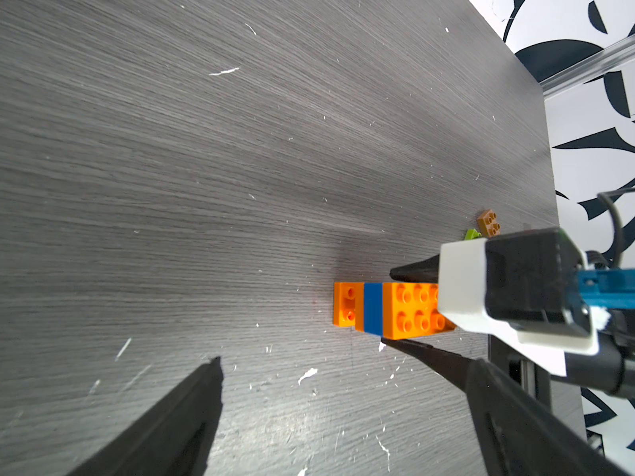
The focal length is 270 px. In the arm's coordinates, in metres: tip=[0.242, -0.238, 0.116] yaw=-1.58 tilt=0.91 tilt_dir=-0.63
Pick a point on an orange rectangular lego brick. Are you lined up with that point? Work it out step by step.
Orange rectangular lego brick: at (348, 291)
Where the gripper would land if lowered vertically: (244, 342)
Offset right in the image ≈ 0.073 m
Offset up in the image ≈ 0.032 m
Image right, in the arm's axes = (cos(yaw), sin(yaw)) = (cos(-1.58), sin(-1.58)) = (-0.009, -1.000)
Image up, in the arm's axes = (-sin(yaw), cos(yaw)) = (1.000, -0.009)
Move = offset right * image right + offset up * image up = 0.073 * (-0.009, -1.000) + 0.032 * (1.000, -0.009) = (0.031, -0.073) m
Target = tip + move = (0.242, -0.238) + (0.031, -0.073) = (0.273, -0.311) m
Distance to move = sqrt(0.031^2 + (-0.073)^2) = 0.079 m
Lined up (within 0.02 m)? 0.079 >= 0.02, so no
